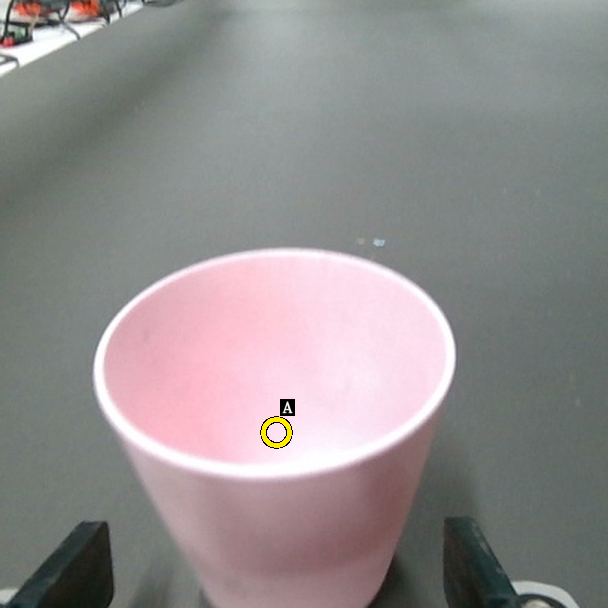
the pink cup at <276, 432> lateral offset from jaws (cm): left: 0.3
